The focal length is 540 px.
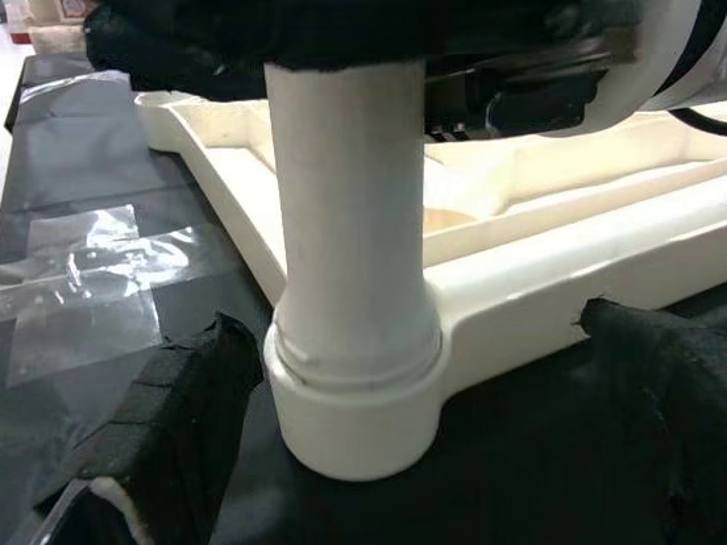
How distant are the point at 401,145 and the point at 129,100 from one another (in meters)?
0.49

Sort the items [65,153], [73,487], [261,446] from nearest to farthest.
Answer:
[73,487], [261,446], [65,153]

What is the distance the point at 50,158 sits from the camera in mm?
395

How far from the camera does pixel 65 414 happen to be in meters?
0.18

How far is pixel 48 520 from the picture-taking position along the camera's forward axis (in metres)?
0.06

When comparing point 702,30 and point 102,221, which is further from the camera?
point 102,221

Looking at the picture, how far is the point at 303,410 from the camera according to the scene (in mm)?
143

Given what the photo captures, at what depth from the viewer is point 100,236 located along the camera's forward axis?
0.29m

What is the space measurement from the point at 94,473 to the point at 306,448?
0.10m

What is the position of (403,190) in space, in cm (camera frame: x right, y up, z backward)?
(0.9, 1.8, -11.8)

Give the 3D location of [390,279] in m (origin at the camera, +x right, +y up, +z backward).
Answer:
(0.006, -0.002, -0.123)

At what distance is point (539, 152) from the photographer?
29.8 cm

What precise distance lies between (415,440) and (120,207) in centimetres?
24.8

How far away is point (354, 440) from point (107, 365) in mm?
113

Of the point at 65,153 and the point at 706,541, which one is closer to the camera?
the point at 706,541

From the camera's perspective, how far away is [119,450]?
0.06m

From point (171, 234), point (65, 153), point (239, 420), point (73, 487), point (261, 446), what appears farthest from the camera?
point (65, 153)

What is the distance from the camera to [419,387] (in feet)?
0.44

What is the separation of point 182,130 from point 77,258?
115mm

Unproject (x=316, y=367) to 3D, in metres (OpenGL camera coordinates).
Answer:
(-0.011, -0.023, -0.131)

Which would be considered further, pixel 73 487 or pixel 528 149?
pixel 528 149

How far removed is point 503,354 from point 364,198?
0.09m

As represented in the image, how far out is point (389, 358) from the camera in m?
0.13
